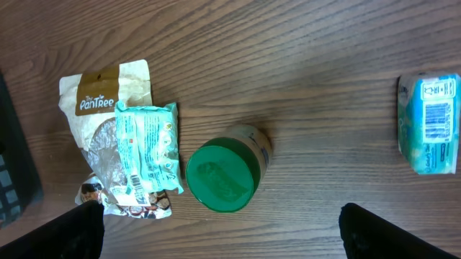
Prompt: Would the Pantree pouch at (91, 91) remain out ahead of the end effector after it moves 60 cm forward?
Response: No

Prompt: Which side of the fingers is the teal packet at (428, 92) on, and how far over, in centimeters?
Response: Right: 14.1 cm

Prompt: Figure out whether the Pantree pouch at (91, 91) lies left or right of the hand.
Response: Left

Prompt: How far away along the pointing direction is the teal packet at (428, 92) from the gripper fingertips, in centimeters?
Response: 8.8 cm

